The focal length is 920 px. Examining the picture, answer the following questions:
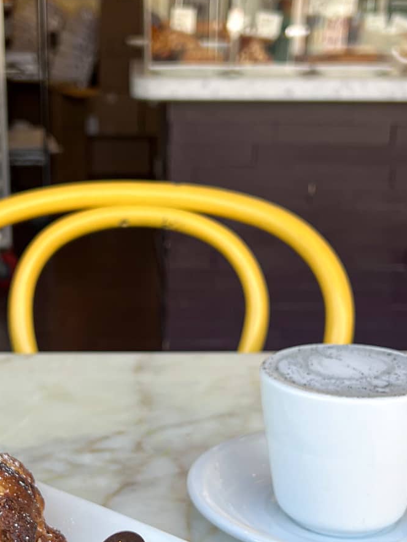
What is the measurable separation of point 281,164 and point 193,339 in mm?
579

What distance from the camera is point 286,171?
2729 millimetres

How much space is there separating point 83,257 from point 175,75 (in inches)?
88.7

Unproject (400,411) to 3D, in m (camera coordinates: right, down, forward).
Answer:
(0.13, 0.09, 0.61)

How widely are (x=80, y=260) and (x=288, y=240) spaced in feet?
11.3

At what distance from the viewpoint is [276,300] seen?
280 centimetres

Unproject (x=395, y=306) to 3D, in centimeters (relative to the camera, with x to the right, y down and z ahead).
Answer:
(58, 11, 287)

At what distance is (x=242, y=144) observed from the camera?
2698 millimetres

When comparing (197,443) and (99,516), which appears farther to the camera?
(197,443)

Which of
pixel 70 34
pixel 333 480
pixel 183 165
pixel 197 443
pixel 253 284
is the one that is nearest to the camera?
pixel 333 480

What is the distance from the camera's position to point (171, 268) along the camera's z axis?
2.74 metres

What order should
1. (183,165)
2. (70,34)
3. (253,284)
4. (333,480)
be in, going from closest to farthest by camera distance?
1. (333,480)
2. (253,284)
3. (183,165)
4. (70,34)

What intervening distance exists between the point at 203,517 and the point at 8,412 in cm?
29

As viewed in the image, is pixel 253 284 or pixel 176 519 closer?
pixel 176 519

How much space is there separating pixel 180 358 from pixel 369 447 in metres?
0.49

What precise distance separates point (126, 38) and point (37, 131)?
2.15 metres

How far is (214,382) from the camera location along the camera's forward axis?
1.01 m

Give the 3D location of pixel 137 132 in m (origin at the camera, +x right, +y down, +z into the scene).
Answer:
(-0.51, -1.04, 7.11)

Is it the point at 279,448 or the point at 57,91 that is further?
the point at 57,91

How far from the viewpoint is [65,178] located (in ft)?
21.5

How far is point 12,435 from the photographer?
33.7 inches

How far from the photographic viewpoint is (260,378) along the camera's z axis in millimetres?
679

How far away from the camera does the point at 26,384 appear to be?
3.26 ft
